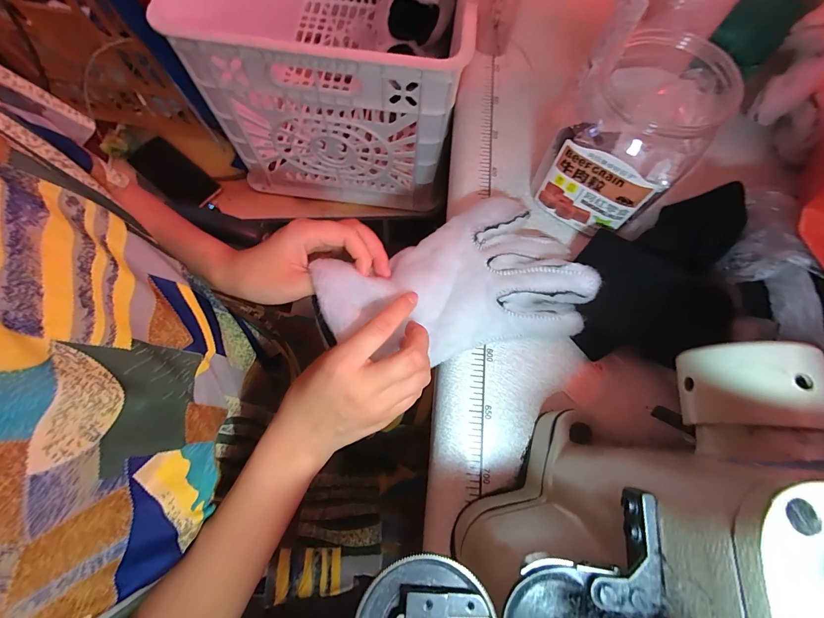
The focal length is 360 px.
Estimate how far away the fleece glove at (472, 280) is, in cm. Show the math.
Opposite edges: (325, 322), (592, 267)
Actual span ≈ 23.6 cm
Span in the image = sqrt((592 - 325)^2 + (322 - 267)^2) = 273 px
Distance = focal length * actual span / span in the image = 360 * 23.6 / 273 = 31.1 cm
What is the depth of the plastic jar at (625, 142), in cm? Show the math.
Opposite edges: (707, 39), (566, 224)
Actual span ≈ 20.9 cm
Span in the image = sqrt((707 - 566)^2 + (224 - 39)^2) = 233 px
Distance = focal length * actual span / span in the image = 360 * 20.9 / 233 = 32.3 cm
